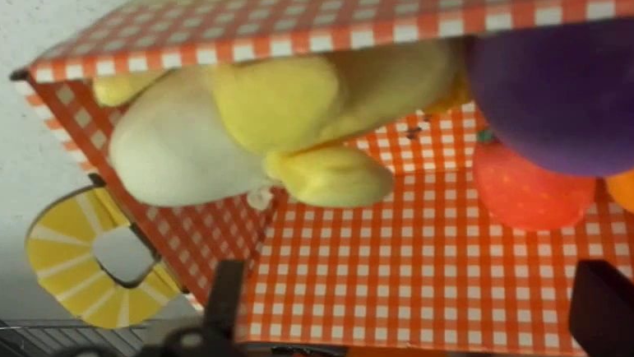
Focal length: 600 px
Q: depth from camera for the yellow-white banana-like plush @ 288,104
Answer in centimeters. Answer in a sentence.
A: The yellow-white banana-like plush @ 288,104 lies at roughly 17.6 centimetres from the camera.
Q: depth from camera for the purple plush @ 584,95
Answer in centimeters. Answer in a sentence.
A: The purple plush @ 584,95 lies at roughly 19.0 centimetres from the camera.
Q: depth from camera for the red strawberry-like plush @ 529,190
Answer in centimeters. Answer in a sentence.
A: The red strawberry-like plush @ 529,190 lies at roughly 25.3 centimetres from the camera.
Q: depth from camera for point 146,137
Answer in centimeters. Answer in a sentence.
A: Point 146,137 lies at roughly 19.5 centimetres from the camera.
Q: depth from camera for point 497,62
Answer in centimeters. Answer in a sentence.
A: Point 497,62 lies at roughly 19.8 centimetres from the camera.
